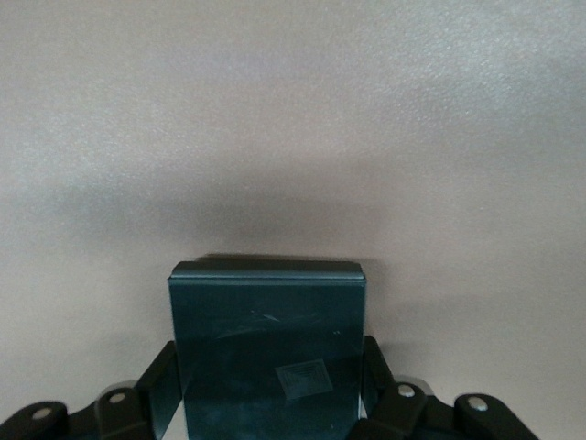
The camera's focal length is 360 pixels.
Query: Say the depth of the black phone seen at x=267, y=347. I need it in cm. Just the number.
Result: 13.3
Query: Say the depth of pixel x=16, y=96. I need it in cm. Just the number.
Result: 13.7
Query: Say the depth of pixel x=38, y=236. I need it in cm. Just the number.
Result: 15.1
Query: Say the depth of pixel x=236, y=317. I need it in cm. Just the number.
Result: 13.0
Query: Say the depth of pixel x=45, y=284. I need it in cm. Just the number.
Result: 15.6
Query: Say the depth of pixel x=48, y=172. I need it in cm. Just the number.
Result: 14.4
